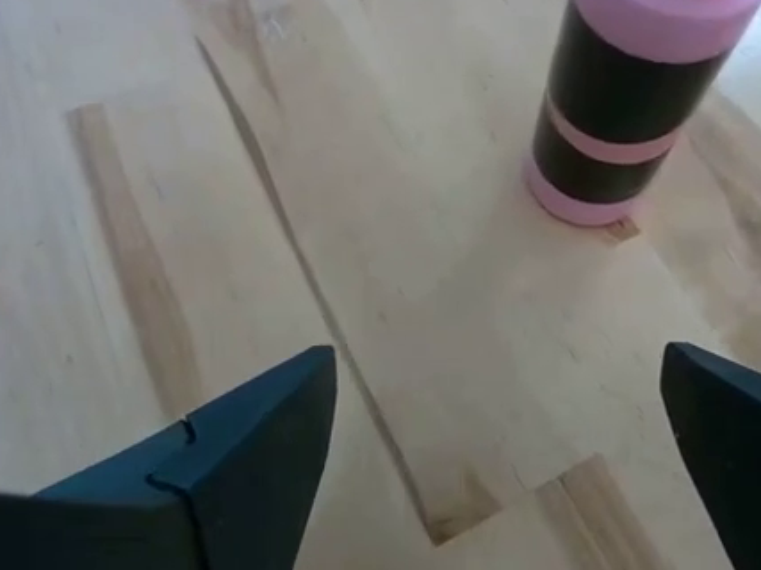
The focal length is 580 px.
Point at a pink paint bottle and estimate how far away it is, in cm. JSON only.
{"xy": [662, 11], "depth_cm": 9.5}
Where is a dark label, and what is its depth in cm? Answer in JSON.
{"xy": [622, 95], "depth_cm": 11.3}
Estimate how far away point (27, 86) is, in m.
0.173
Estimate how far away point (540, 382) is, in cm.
14.3
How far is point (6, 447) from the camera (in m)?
0.132
